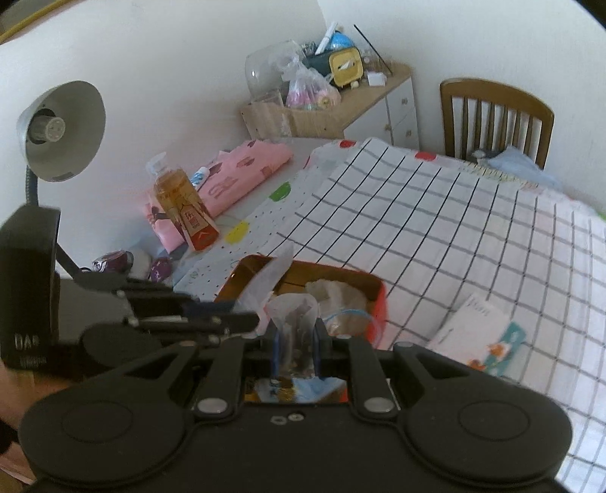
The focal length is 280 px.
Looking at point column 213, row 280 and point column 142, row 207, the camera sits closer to point column 213, row 280.
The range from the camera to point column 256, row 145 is 67.5 centimetres.
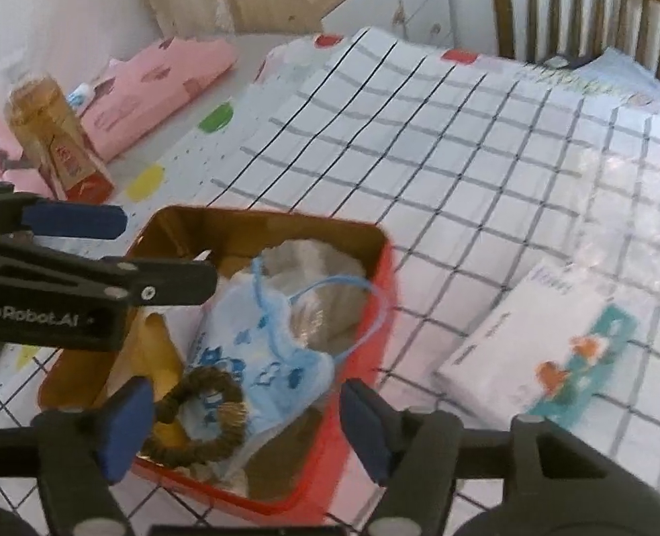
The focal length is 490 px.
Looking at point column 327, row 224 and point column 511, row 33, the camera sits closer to point column 327, row 224.
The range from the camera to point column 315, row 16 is 66.0 centimetres.
